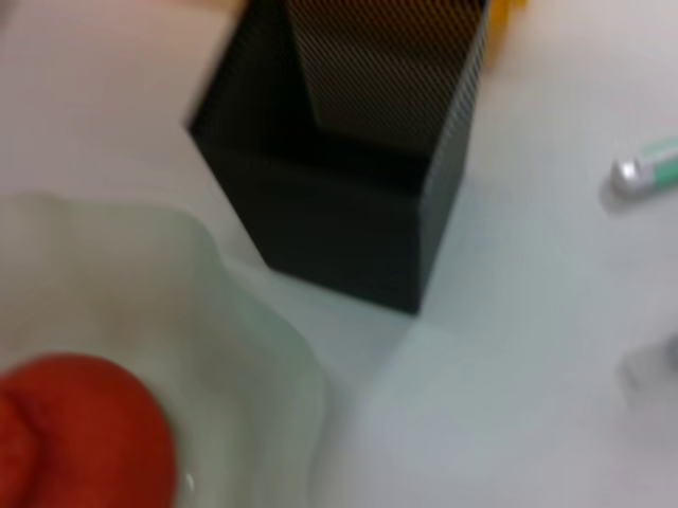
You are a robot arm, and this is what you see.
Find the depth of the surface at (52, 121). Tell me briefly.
Maybe 289 millimeters.

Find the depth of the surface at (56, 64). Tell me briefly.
Maybe 298 millimeters.

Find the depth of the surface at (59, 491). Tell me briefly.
Maybe 196 millimeters.

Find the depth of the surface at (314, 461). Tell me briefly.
Maybe 234 millimeters.

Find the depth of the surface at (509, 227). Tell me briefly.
Maybe 252 millimeters.

